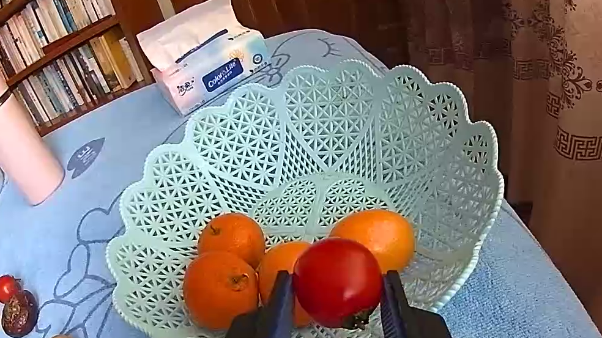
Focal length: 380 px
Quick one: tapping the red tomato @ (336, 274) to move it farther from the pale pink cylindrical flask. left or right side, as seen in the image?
Left.

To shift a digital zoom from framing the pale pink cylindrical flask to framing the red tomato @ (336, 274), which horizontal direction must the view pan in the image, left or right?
Right.

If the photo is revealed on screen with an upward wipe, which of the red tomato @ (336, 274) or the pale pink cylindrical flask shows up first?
The red tomato.

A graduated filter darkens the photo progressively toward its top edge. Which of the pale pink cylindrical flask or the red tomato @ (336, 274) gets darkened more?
The pale pink cylindrical flask.

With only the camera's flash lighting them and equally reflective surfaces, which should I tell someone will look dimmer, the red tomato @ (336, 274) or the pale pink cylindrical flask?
The pale pink cylindrical flask.

